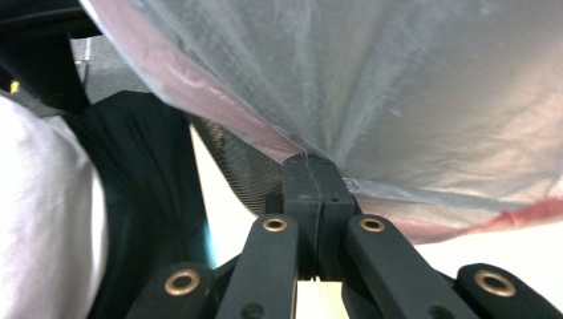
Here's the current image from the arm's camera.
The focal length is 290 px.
How far away does pixel x=20, y=21 sit from the point where this was shot in metres? Answer: 0.350 m
In this picture, how far from the camera is pixel x=535, y=235 in metres? Answer: 0.242 m
Estimate the real-world distance between pixel x=114, y=144 and pixel x=156, y=174. [metres] Answer: 0.070 m
How much farther away does pixel x=156, y=174 sit than pixel x=256, y=258 in metres? Answer: 0.325 m
What depth would a depth sensor at the camera report for pixel x=59, y=206 in metres? Answer: 0.252 m
Camera distance of pixel x=90, y=168 in metres? Answer: 0.314 m
depth of pixel x=114, y=144
[metres] Answer: 0.389 m
Quick check: how far is pixel x=535, y=235 from pixel x=59, y=206 in metres? Answer: 0.411 m
